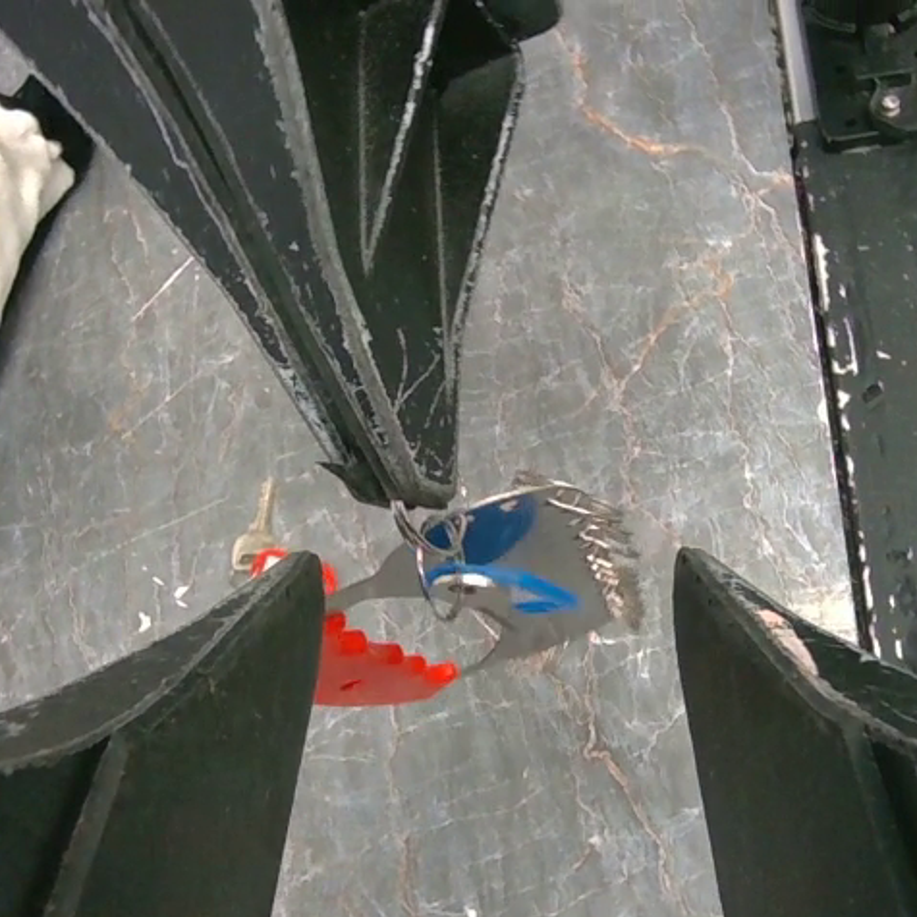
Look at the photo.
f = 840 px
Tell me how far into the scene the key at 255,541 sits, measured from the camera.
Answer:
The depth at the key at 255,541 is 43.9 cm.
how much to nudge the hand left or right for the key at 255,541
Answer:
The lateral shift required before the jaws line up with the key at 255,541 is 12.8 cm left.
